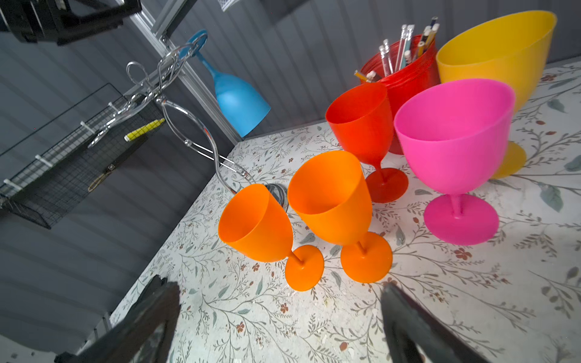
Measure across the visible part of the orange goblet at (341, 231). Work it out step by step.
Real size ≈ 18.4 cm
Endpoints: (315, 156), (360, 282)
Apparent size = √((360 − 315)² + (282 − 156)²) = 134 px
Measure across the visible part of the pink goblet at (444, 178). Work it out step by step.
Real size ≈ 18.3 cm
Endpoints: (437, 237), (458, 80)
Apparent size = √((458 − 437)² + (237 − 80)²) = 158 px
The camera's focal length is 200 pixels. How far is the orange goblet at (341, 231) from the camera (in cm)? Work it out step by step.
Depth = focal length × real size / apparent size = 200 × 18.4 / 134 = 27.5 cm
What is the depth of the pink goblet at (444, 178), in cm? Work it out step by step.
Depth = focal length × real size / apparent size = 200 × 18.3 / 158 = 23.2 cm
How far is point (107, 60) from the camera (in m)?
0.632
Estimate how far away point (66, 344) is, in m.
0.564
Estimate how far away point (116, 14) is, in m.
0.199
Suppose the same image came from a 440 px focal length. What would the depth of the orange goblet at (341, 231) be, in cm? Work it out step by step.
Depth = focal length × real size / apparent size = 440 × 18.4 / 134 = 60.4 cm
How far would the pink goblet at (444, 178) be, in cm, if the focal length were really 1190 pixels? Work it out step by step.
Depth = focal length × real size / apparent size = 1190 × 18.3 / 158 = 137.8 cm
